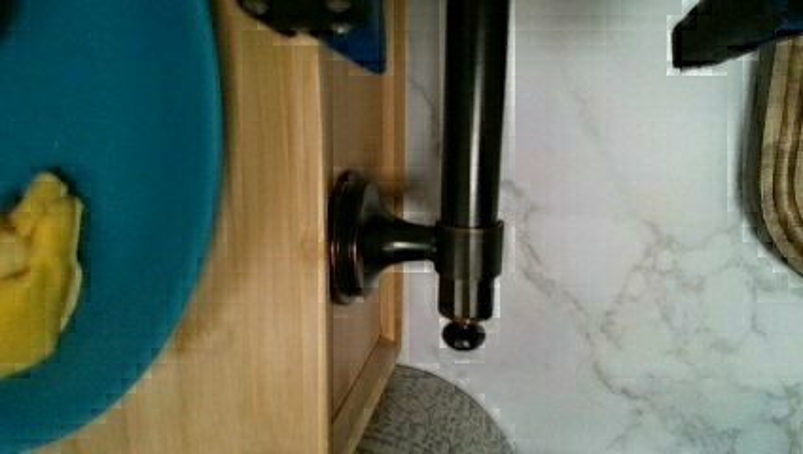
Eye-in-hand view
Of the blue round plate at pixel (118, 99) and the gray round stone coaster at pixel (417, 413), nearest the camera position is the blue round plate.
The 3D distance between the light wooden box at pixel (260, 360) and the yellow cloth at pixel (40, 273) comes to 2.7 inches.
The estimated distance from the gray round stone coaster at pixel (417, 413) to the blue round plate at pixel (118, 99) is 7.7 inches.
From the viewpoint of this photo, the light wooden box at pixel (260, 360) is 7.5 inches away.
